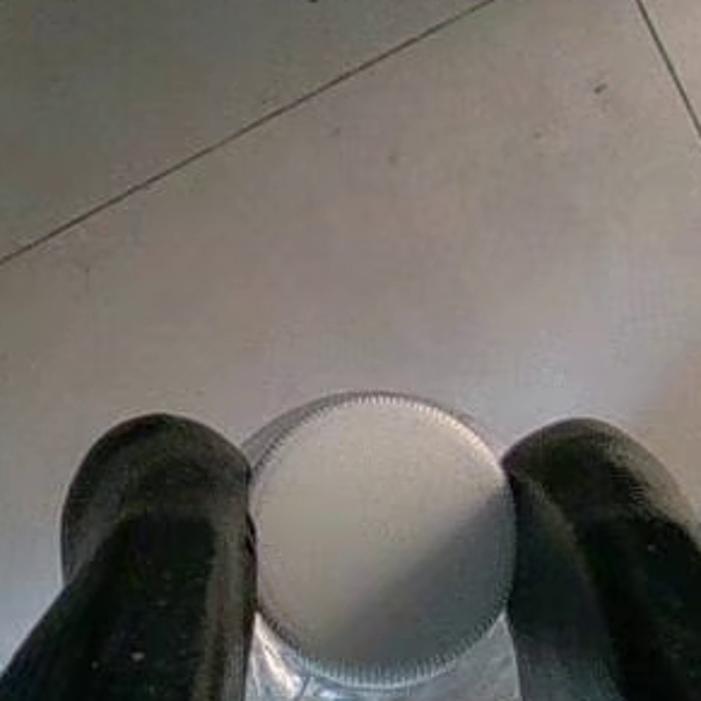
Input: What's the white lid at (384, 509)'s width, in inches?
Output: 1.0 inches
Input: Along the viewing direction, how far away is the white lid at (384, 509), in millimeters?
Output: 95 millimeters
